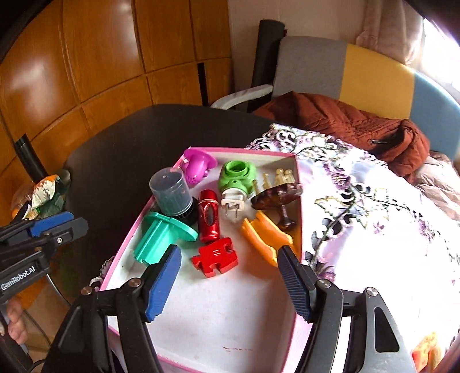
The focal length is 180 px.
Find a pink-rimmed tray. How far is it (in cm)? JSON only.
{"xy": [138, 221], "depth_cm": 19.8}
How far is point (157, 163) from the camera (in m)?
0.335
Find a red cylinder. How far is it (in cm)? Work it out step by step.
Position in the image: (208, 215)
Edges: (198, 217), (218, 216)
Apparent size = √((218 − 198)² + (217 − 216)²) = 20 px
True size ≈ 2.3 cm
Depth = focal length × true size / apparent size = 180 × 2.3 / 20 = 20.7 cm
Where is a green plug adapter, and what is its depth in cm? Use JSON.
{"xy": [234, 181], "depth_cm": 22.1}
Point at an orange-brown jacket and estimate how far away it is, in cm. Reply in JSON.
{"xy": [359, 129], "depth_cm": 46.6}
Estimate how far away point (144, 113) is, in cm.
62.4
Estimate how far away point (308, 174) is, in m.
0.269
